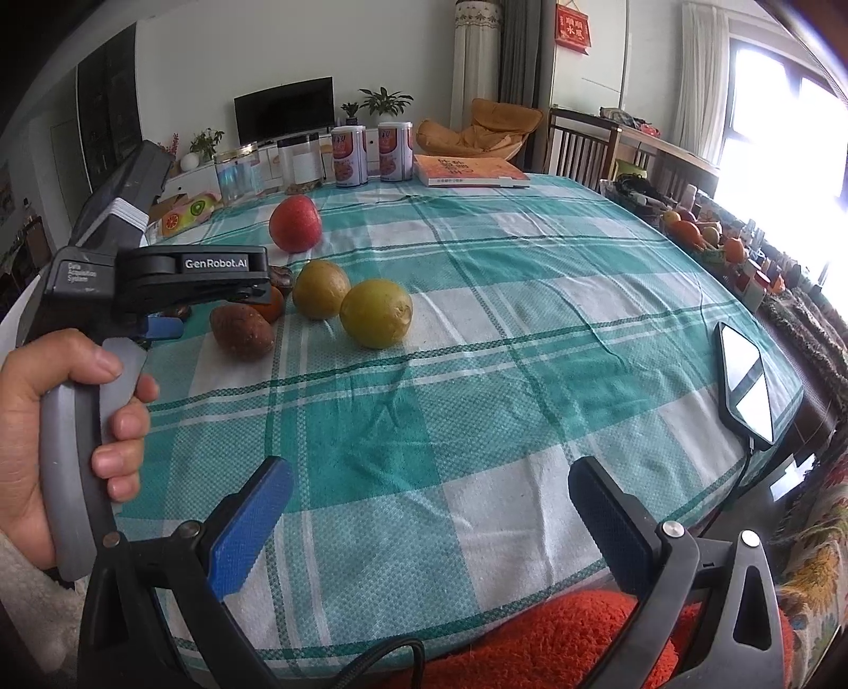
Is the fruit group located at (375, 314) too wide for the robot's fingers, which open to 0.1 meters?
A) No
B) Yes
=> A)
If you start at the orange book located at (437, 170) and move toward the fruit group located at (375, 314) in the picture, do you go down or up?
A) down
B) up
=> A)
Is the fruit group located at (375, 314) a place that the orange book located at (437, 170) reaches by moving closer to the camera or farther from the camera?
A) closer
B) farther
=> A)
